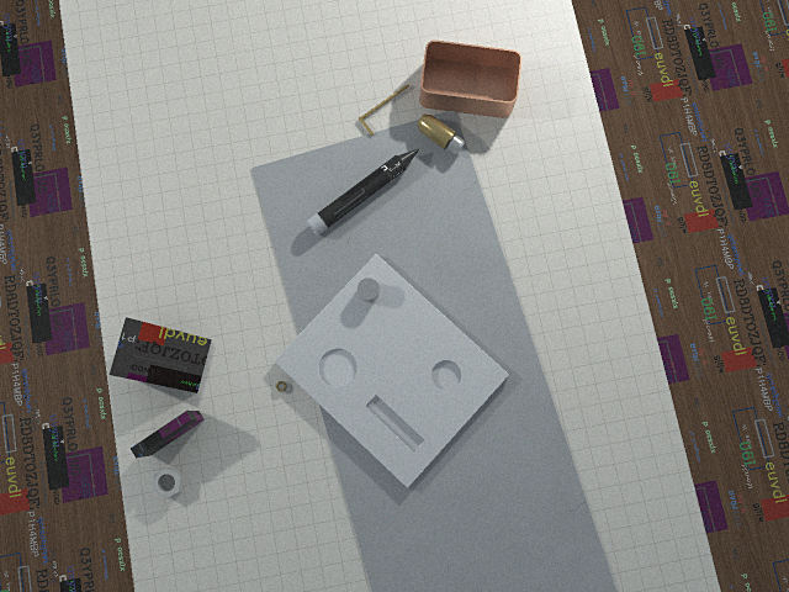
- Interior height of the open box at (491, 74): 3.6 cm
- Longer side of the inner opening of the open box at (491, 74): 9.6 cm
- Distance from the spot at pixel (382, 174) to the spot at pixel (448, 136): 7.8 cm
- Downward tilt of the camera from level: 81 deg
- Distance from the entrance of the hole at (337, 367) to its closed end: 0.3 cm
